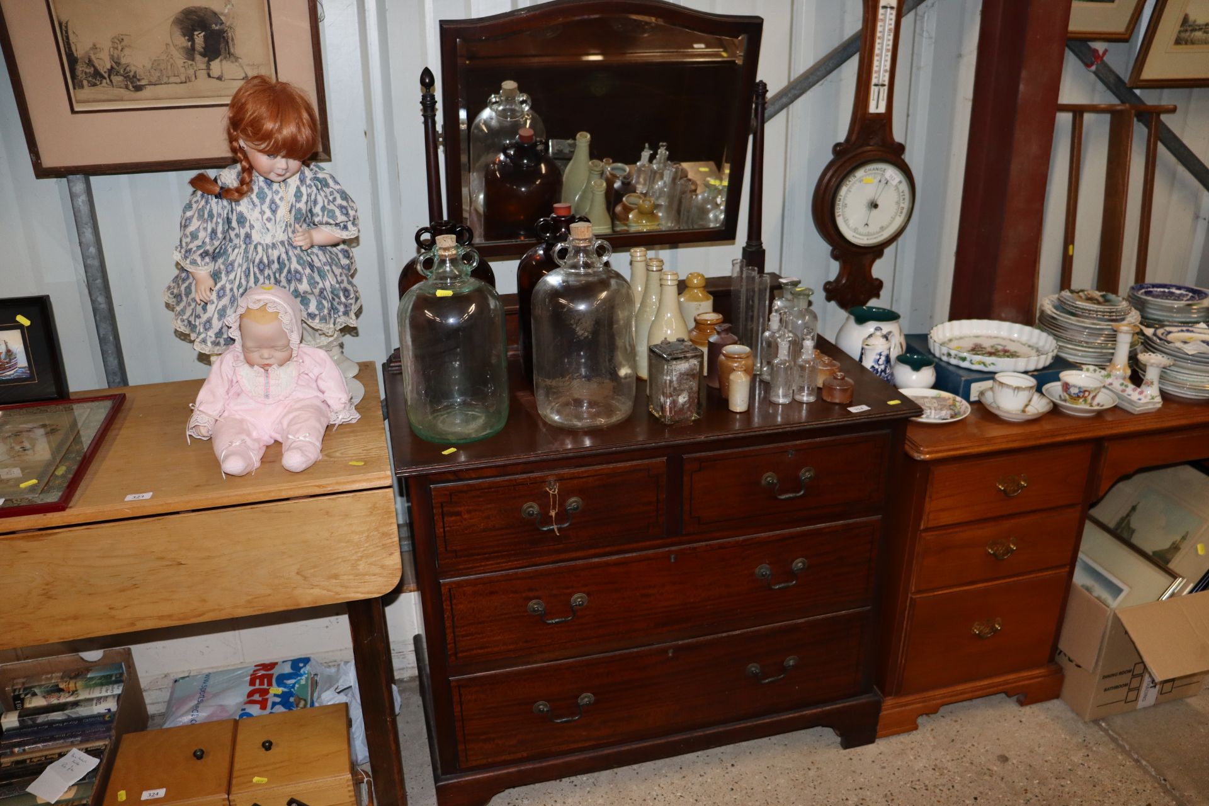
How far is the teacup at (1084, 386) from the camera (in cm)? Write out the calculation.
Edge pixels: (1060, 385), (1104, 385)
Actual size ≈ 11.3 cm
Size in the image = 1104 − 1060 = 44 px
Focal length ≈ 930 px
Distance = focal length × actual size ÷ size in the image = 930 × 11.3 ÷ 44 = 238.8 cm
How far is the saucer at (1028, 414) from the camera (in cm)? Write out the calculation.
Edge pixels: (979, 401), (1053, 407)
Actual size ≈ 19.1 cm
Size in the image = √((1053 − 979)² + (407 − 401)²) = 74 px
Distance = focal length × actual size ÷ size in the image = 930 × 19.1 ÷ 74 = 240.0 cm
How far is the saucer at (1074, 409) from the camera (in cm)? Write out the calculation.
Edge pixels: (1041, 391), (1117, 401)
Actual size ≈ 20.2 cm
Size in the image = √((1117 − 1041)² + (401 − 391)²) = 77 px
Distance = focal length × actual size ÷ size in the image = 930 × 20.2 ÷ 77 = 244.0 cm
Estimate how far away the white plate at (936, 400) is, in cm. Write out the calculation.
Edge pixels: (900, 391), (970, 410)
Actual size ≈ 19.3 cm
Size in the image = √((970 − 900)² + (410 − 391)²) = 73 px
Distance = focal length × actual size ÷ size in the image = 930 × 19.3 ÷ 73 = 245.9 cm
